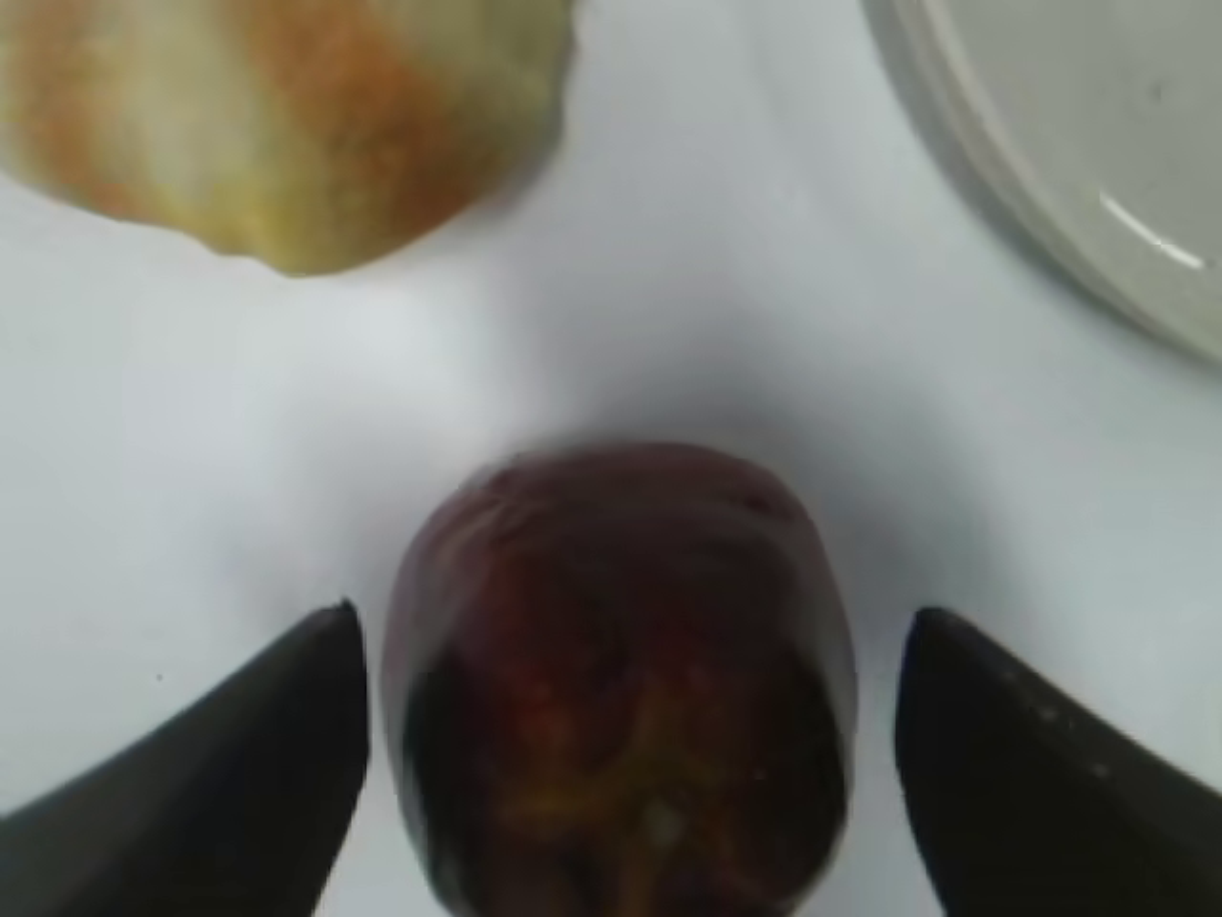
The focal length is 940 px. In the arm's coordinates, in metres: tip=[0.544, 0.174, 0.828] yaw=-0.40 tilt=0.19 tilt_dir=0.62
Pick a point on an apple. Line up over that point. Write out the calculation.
Apple: pixel (619, 671)
Where the gripper would land: (628, 675)
Error right in the image ~ -0.005 m
Error up in the image ~ 0.013 m
Image right, in the arm's axes = (cos(yaw), sin(yaw)) = (cos(-0.40), sin(-0.40)) = (0.921, -0.389)
Image up, in the arm's axes = (-sin(yaw), cos(yaw)) = (0.389, 0.921)
Move = error right * image right + error up * image up = -0.005 * (0.921, -0.389) + 0.013 * (0.389, 0.921) = (0.000, 0.014) m
Target = tip + move = (0.544, 0.174) + (0.000, 0.014) = (0.544, 0.188) m
Distance to move = sqrt(0.000**2 + 0.014**2) = 0.014 m
Lined up to begin with (within 0.02 m)? 0.014 < 0.02, so yes
